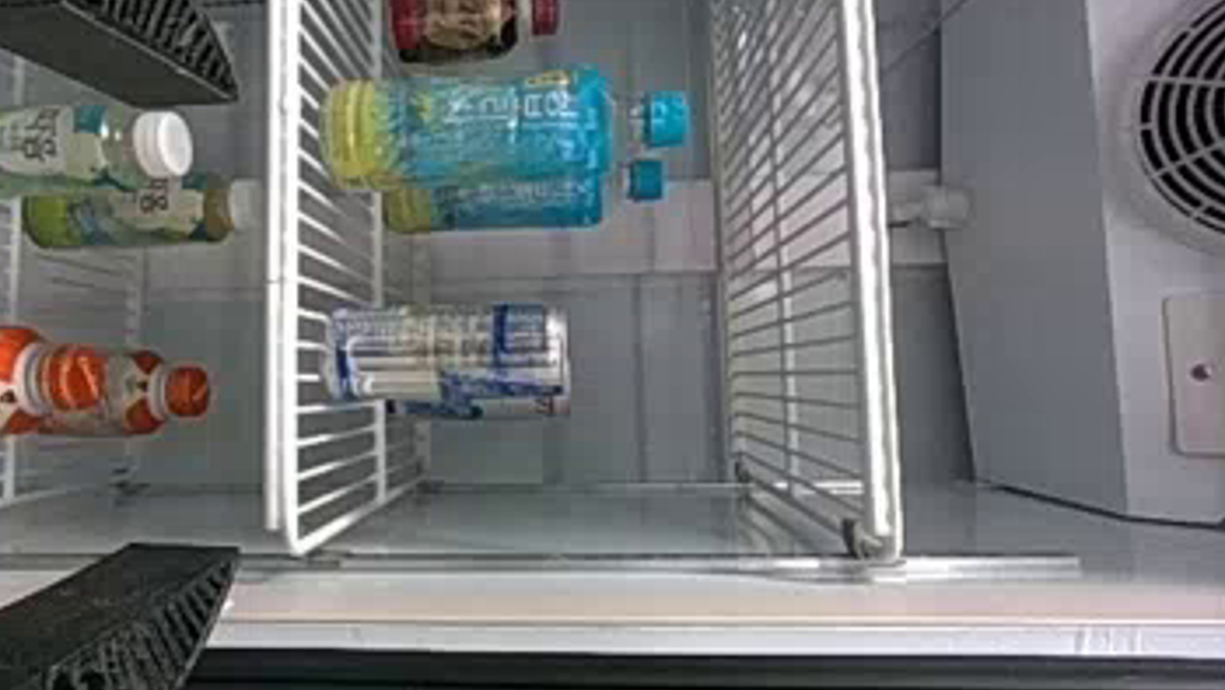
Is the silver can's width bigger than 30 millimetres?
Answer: yes
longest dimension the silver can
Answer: A ruler laid along the silver can would read about 137 millimetres.
